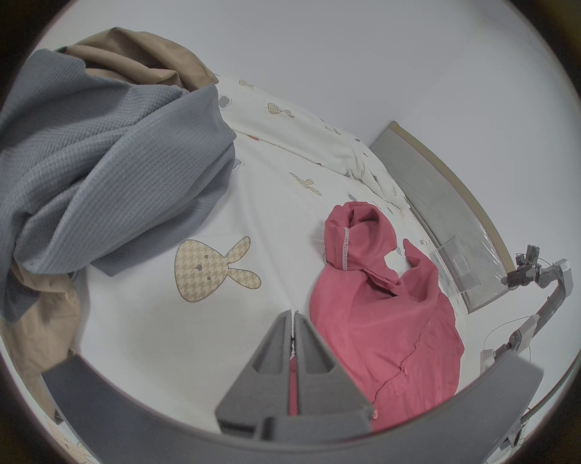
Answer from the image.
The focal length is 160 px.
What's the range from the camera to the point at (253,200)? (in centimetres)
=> 20.8
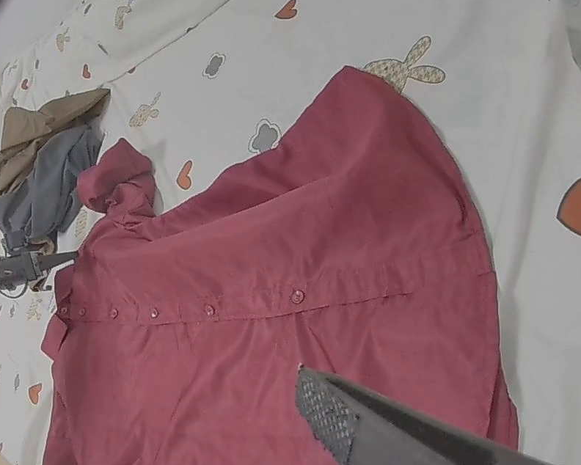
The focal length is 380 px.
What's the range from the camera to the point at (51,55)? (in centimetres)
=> 95.1
